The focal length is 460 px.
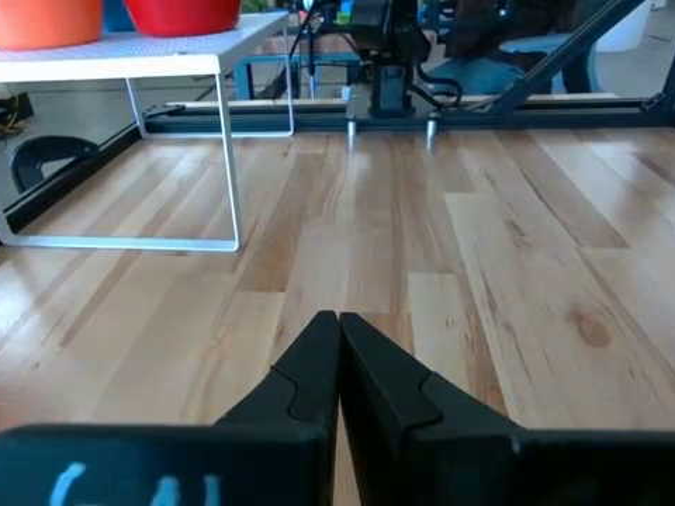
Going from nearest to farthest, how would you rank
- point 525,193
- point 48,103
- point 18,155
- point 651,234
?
point 651,234, point 525,193, point 18,155, point 48,103

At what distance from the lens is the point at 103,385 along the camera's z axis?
24.6 cm

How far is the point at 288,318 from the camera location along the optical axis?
29.7 centimetres

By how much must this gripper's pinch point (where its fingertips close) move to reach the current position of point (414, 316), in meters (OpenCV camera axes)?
(0.047, 0.021, 0.188)

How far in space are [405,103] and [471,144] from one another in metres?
0.105

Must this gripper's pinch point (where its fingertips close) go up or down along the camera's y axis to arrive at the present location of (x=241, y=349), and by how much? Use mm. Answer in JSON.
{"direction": "down", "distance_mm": 38}

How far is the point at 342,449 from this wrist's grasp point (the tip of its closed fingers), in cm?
12.9

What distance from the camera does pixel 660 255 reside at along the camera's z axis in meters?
0.358

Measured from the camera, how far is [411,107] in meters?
0.617

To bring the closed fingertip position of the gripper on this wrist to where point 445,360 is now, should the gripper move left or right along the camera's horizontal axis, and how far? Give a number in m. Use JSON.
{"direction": "right", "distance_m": 0.059}

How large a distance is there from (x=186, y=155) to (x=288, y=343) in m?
0.374

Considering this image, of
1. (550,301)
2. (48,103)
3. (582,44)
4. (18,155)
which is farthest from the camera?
(48,103)

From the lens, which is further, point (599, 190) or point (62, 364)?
point (599, 190)

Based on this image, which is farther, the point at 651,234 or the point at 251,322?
the point at 651,234

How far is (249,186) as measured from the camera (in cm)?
47.8

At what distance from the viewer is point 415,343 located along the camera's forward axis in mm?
277

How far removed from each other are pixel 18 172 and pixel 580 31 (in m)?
0.669

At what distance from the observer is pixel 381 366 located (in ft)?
0.254

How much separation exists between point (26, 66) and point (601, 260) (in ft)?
1.437

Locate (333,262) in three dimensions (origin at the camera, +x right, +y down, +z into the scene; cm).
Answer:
(-0.3, 0.7, 35.2)

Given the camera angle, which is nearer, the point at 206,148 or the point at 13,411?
the point at 13,411

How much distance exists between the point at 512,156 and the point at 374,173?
0.537ft

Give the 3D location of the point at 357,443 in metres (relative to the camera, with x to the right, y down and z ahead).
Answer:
(0.004, 0.035, 0.085)

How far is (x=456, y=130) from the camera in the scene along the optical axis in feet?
2.033

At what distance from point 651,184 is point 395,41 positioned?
0.319 meters

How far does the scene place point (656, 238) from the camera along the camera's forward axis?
37.8 cm

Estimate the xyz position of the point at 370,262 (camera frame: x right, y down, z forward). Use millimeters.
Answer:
(24, 7, 352)
